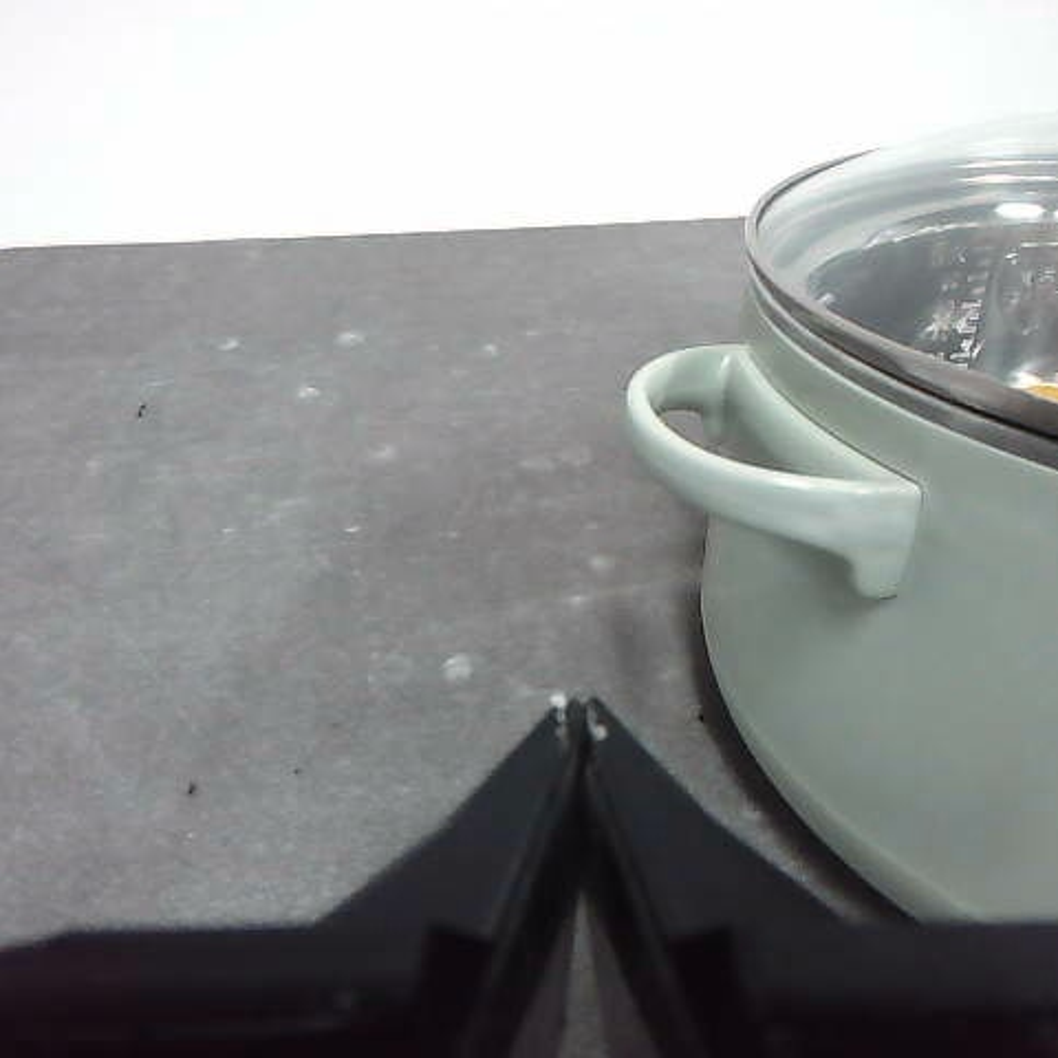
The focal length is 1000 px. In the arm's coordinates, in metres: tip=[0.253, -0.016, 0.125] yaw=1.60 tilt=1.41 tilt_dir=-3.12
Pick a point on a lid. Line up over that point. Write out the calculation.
Lid: at (1048, 267)
Where the gripper would land: below the picture
Offset right in the picture ~ 0.150 m
Offset up in the picture ~ 0.217 m
Picture right, in the arm's axes = (cos(yaw), sin(yaw)) = (cos(1.60), sin(1.60)) = (-0.029, 1.000)
Picture up, in the arm's axes = (-sin(yaw), cos(yaw)) = (-1.000, -0.029)
Move = offset right * picture right + offset up * picture up = 0.150 * (-0.029, 1.000) + 0.217 * (-1.000, -0.029) = (-0.221, 0.144) m
Goal = tip + move = (0.253, -0.016) + (-0.221, 0.144) = (0.032, 0.128) m
Length of the move = sqrt((-0.221)**2 + 0.144**2) = 0.264 m
Lined up to begin with (within 0.02 m)? 0.264 >= 0.02, so no
